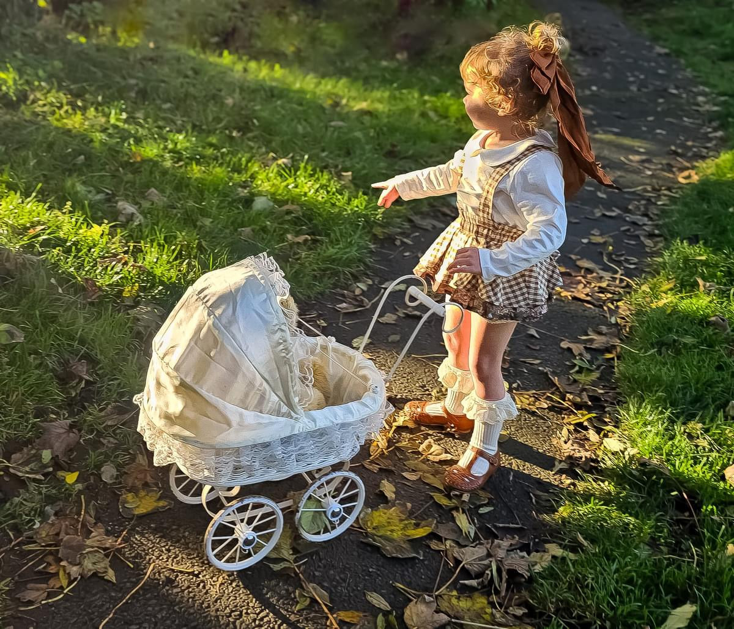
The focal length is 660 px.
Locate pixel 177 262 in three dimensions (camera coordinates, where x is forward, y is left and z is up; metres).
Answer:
(3.63, 1.05, 0.29)

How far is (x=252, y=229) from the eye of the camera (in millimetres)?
4207

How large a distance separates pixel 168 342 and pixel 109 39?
18.9 ft

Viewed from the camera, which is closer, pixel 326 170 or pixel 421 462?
pixel 421 462

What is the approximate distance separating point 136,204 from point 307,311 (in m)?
1.33

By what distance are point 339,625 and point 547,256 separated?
4.75 ft

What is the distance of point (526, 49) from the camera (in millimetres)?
2244

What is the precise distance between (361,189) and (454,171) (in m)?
2.38

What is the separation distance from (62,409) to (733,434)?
9.92 ft

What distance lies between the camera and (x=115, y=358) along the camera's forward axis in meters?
3.01

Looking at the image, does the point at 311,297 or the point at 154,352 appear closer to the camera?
the point at 154,352

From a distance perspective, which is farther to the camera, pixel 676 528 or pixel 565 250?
pixel 565 250

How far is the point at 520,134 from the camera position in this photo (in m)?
2.39

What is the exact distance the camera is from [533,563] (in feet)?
8.17

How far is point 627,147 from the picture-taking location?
7.44m

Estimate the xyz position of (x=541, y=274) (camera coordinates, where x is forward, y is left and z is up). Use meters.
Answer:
(2.51, -0.67, 0.15)

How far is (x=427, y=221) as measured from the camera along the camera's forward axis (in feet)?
16.8

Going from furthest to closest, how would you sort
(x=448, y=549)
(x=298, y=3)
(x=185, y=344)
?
(x=298, y=3)
(x=448, y=549)
(x=185, y=344)

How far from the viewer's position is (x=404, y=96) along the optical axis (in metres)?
7.13

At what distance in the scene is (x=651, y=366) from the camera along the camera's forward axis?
3.54 metres

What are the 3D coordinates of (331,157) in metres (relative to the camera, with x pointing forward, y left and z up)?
(5.36, 0.29, 1.28)

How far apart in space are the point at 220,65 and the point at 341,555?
227 inches

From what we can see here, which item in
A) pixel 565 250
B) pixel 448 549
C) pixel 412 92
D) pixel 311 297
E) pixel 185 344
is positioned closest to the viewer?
pixel 185 344
